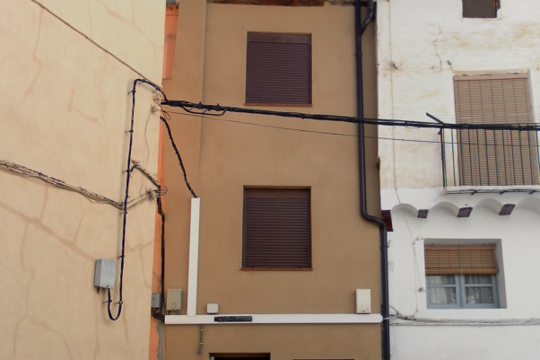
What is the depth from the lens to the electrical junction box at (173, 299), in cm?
1022.1
